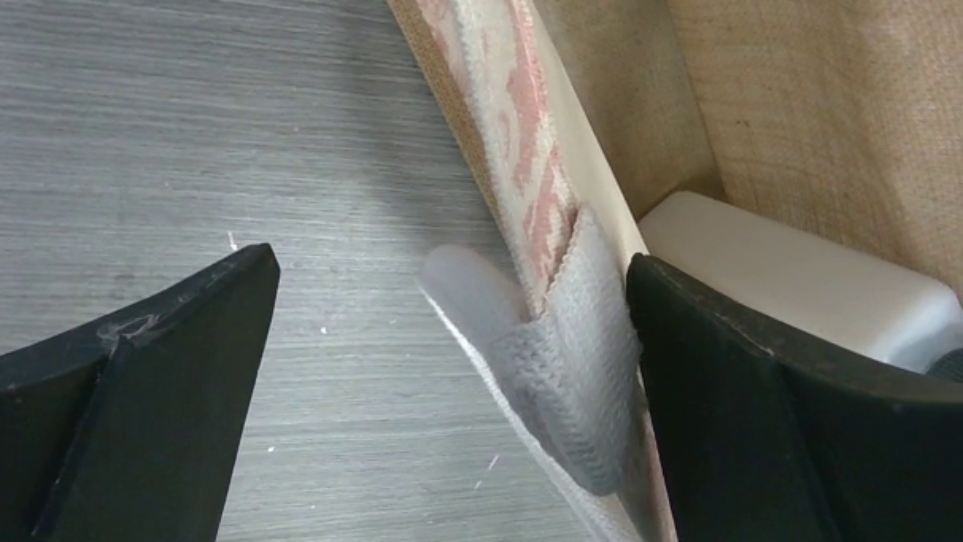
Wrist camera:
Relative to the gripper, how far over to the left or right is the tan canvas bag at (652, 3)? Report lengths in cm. right: 10.5 cm
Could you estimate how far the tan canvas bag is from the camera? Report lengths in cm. around 33.2 cm
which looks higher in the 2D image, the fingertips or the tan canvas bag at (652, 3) the tan canvas bag at (652, 3)
